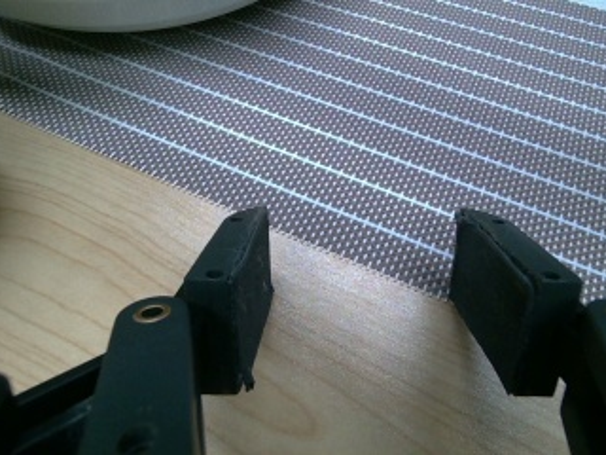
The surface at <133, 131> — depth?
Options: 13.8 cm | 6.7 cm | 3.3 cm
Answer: 13.8 cm
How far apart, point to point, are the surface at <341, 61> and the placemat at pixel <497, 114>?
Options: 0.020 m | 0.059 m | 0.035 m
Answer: 0.059 m
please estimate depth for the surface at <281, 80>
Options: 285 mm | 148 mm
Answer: 148 mm
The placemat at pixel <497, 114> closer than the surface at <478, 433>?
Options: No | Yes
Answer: No
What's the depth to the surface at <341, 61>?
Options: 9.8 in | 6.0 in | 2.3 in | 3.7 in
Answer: 6.0 in
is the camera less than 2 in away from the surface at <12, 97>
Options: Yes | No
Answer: No
